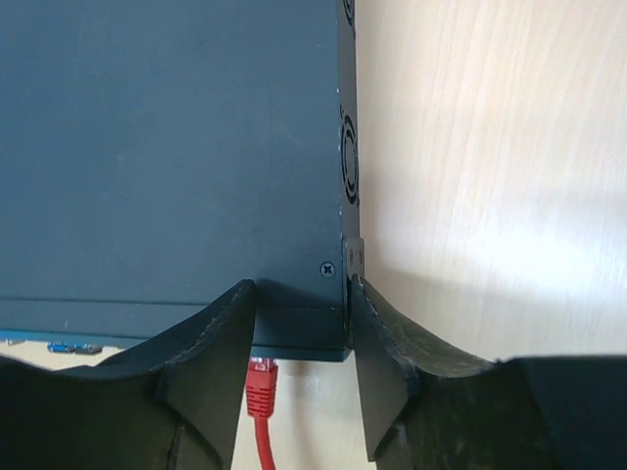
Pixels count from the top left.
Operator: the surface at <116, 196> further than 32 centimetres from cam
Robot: no
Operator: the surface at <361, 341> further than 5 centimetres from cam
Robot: yes
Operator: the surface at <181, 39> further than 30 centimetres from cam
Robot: no
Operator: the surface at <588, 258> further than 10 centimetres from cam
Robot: yes
